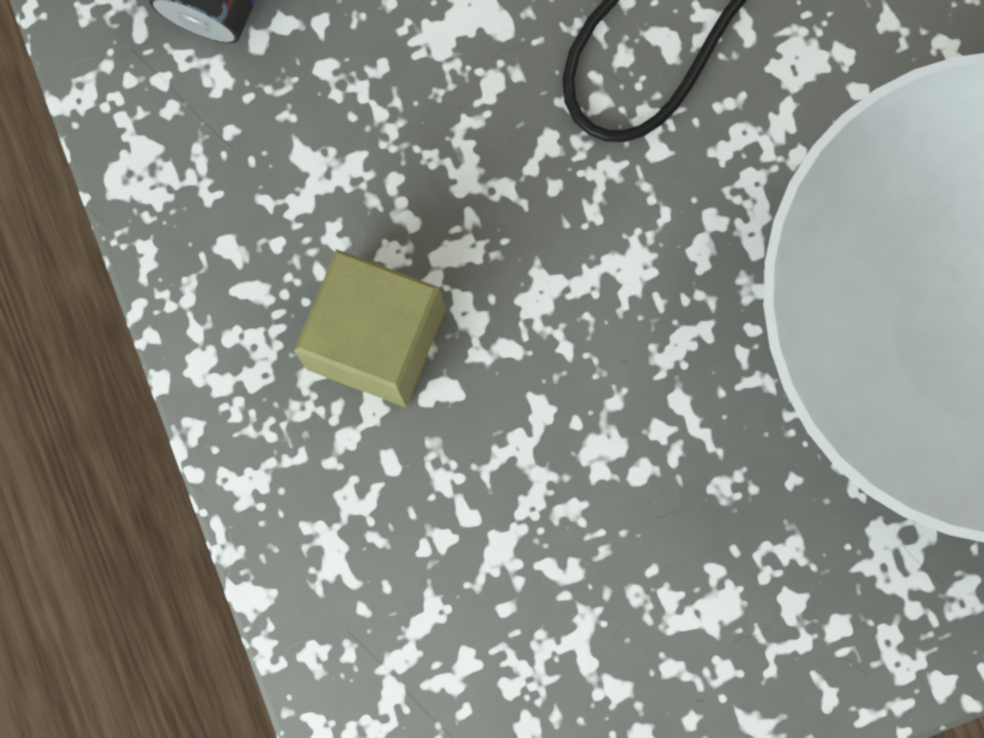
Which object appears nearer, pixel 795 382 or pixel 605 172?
pixel 795 382

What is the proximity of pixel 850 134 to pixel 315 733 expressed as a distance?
0.260 m

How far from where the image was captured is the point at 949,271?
0.784 meters

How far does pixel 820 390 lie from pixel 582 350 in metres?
0.083

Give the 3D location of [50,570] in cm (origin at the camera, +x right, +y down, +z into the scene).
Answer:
(-31.0, 14.1, 164.8)

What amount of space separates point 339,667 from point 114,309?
37.22 inches

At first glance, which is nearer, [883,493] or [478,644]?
[883,493]

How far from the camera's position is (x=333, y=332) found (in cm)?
75.7

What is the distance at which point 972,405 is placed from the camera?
775 millimetres

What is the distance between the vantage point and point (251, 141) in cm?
80.8

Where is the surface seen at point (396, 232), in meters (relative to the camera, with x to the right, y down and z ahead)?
(-0.033, -0.047, 0.799)

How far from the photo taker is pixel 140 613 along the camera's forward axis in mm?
1639

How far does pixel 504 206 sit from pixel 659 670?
0.541 ft

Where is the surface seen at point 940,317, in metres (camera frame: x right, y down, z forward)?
(0.149, -0.017, 0.781)

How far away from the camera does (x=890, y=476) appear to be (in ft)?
2.457

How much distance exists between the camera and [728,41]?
807 millimetres

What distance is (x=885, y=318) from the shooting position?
782 mm

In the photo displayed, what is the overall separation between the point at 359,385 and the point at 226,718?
889mm

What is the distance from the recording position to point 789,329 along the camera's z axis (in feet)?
2.463

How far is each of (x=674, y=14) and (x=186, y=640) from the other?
0.923 meters
